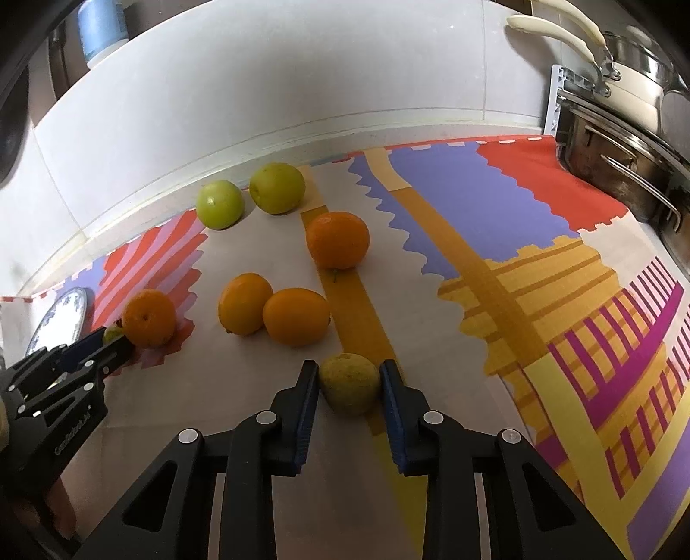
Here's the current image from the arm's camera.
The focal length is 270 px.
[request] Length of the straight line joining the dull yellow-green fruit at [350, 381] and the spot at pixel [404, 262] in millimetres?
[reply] Roughly 100 millimetres
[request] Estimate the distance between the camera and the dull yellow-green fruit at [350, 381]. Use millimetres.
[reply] Roughly 106 millimetres
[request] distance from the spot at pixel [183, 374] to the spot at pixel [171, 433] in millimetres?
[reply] Roughly 40 millimetres
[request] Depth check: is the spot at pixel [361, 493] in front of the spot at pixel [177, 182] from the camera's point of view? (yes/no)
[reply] Yes
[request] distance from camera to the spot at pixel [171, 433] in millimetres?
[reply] Roughly 115 millimetres
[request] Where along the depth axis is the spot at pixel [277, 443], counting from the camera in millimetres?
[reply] Roughly 70 millimetres
